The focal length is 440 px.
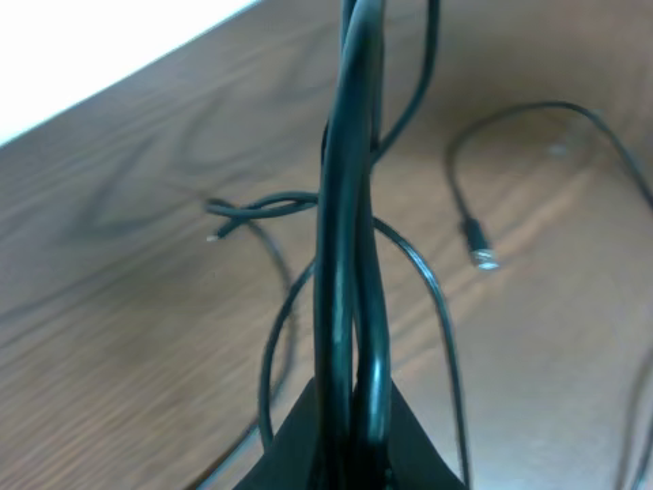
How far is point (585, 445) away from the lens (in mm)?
307

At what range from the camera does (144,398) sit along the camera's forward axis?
30.5cm

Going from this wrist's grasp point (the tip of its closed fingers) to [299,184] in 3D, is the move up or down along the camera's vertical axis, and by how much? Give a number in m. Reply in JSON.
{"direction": "up", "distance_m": 0.084}

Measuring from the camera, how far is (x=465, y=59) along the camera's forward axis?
1.409 ft

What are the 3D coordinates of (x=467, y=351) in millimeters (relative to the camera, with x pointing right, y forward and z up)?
(106, 327, -80)

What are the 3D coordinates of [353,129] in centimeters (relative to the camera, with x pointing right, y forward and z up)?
(0.4, 6.5, 1.7)

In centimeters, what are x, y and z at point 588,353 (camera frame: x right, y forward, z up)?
(20.4, 33.2, -8.4)

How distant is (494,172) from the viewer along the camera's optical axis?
1.262 feet

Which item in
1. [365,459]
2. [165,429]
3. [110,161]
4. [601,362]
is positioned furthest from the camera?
[110,161]

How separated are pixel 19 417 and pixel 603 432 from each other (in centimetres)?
40.5

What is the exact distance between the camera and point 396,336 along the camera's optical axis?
0.328 meters

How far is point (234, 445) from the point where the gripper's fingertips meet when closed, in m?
0.235

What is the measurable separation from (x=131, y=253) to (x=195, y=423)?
13.4cm

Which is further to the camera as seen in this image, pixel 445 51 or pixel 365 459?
pixel 445 51

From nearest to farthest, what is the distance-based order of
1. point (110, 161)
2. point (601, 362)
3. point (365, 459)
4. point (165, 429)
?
point (365, 459) → point (165, 429) → point (601, 362) → point (110, 161)

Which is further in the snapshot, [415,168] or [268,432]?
[415,168]

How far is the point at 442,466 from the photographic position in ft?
0.196

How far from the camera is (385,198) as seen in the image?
369 millimetres

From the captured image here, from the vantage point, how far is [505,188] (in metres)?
0.380

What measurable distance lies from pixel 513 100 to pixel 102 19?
36.0 cm

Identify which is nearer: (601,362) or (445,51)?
(601,362)

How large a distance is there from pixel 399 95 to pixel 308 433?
0.386 metres

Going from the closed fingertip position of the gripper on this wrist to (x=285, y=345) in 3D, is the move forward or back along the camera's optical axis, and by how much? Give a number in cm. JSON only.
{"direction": "forward", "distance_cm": 22.7}

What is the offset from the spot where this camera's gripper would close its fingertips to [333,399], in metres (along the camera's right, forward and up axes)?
(-0.003, -0.032, 0.012)

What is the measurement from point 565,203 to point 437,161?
0.119m

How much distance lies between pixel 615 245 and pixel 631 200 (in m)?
0.052

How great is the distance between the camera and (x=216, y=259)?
0.343 meters
